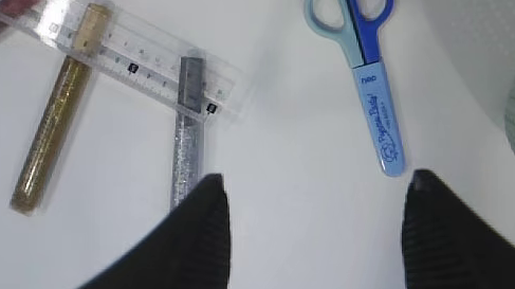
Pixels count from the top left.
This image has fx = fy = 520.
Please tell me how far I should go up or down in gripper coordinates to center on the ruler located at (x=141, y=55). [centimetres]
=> 4.1 cm down
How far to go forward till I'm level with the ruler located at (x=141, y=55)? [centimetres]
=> 18.5 cm
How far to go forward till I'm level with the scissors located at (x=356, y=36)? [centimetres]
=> 18.6 cm
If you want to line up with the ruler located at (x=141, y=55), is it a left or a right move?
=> left
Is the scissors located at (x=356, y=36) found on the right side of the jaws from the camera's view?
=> yes
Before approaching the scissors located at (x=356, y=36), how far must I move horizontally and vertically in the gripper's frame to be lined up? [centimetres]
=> 2.9 cm right / 3.0 cm down
